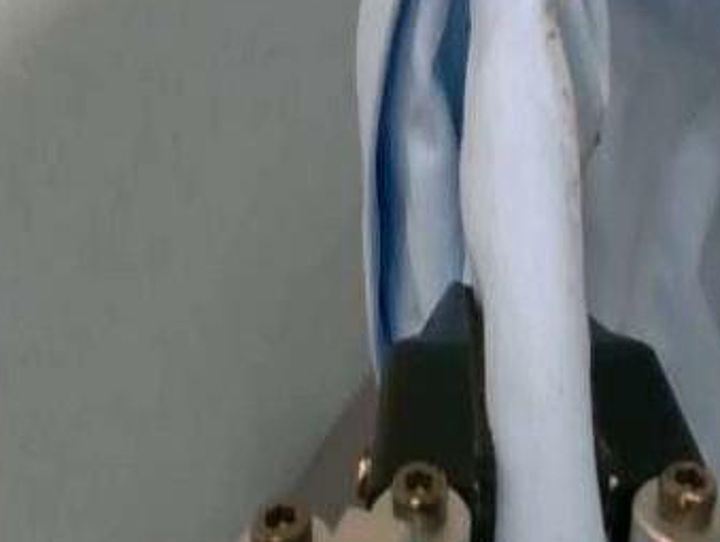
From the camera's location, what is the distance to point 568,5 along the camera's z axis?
134 mm

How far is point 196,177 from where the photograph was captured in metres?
0.548

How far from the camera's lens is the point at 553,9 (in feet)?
0.425

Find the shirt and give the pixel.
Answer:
[529, 209]

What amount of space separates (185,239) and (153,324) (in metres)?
0.054

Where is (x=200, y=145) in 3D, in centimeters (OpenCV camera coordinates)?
(-11.9, -7.1, 54.7)

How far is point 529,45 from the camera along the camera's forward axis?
0.409 feet

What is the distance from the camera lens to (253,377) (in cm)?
61.2

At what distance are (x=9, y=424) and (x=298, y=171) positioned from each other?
0.860ft

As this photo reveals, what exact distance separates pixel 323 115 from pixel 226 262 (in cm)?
13.0

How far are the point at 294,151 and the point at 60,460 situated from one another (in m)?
0.255

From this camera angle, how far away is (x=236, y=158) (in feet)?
1.866

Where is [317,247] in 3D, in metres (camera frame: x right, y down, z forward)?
(-0.036, -0.015, 0.636)

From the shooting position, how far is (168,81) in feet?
1.720

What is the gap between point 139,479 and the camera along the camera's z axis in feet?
1.830
